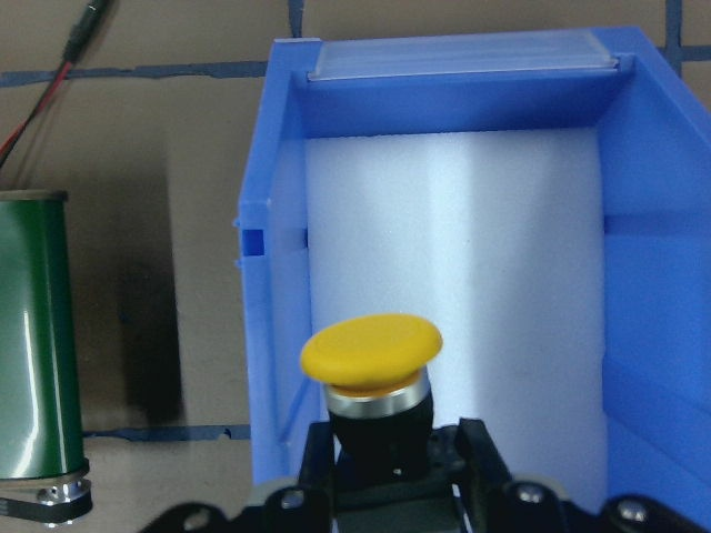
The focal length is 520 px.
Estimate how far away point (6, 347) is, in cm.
26.2
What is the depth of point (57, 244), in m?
0.281
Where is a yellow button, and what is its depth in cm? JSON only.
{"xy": [371, 352], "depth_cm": 14.4}
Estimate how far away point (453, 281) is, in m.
0.314
